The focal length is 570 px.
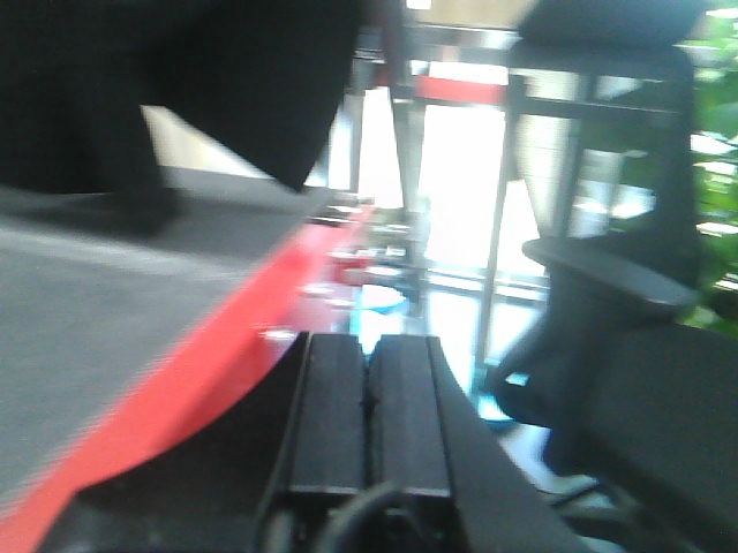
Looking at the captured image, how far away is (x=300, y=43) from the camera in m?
0.50

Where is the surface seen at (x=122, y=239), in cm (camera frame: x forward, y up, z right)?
(51.6, 0.9, -21.0)

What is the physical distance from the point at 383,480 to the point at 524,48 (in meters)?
0.89

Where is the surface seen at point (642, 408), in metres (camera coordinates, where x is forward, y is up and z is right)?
(0.832, -0.231, 0.415)

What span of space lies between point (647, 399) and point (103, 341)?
787 millimetres

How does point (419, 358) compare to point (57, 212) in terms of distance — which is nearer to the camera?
point (419, 358)

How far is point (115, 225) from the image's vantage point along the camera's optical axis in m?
0.54

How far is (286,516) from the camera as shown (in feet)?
0.23

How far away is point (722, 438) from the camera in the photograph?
778 mm

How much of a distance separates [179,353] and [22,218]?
0.29 m

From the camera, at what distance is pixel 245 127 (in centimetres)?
52.6

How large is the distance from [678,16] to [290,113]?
0.75m

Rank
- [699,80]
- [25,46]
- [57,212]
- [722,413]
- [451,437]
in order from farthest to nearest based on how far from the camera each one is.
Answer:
[699,80]
[722,413]
[57,212]
[25,46]
[451,437]

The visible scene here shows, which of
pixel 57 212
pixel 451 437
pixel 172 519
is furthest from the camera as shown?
pixel 57 212

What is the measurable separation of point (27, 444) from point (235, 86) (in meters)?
0.33

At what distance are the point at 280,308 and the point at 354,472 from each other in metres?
0.36

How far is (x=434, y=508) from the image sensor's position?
0.239 feet

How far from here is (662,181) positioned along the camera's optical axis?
1.06m

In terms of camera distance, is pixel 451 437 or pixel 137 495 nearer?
pixel 137 495

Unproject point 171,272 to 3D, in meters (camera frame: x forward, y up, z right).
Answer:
(0.464, -0.019, -0.150)

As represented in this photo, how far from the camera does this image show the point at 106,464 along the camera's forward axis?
27.2 cm

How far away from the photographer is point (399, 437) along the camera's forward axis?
0.09 m
